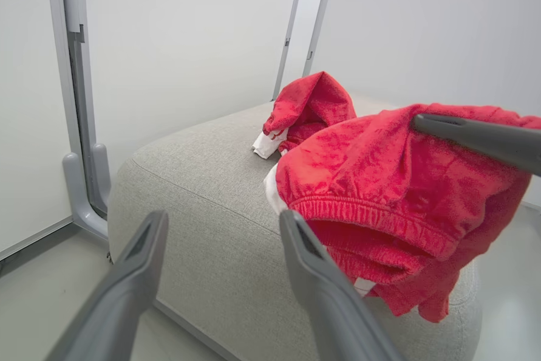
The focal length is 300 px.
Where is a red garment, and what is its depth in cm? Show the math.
Location: (405, 201)
Edges: (335, 124), (498, 234)
Size in the image = √((498 − 335)² + (234 − 124)²) = 197 px
Actual size ≈ 12.1 cm
Distance = focal length × actual size ÷ size in the image = 300 × 12.1 ÷ 197 = 18.4 cm
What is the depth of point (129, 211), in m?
0.47
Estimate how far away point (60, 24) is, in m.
0.55
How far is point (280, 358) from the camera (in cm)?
38.5
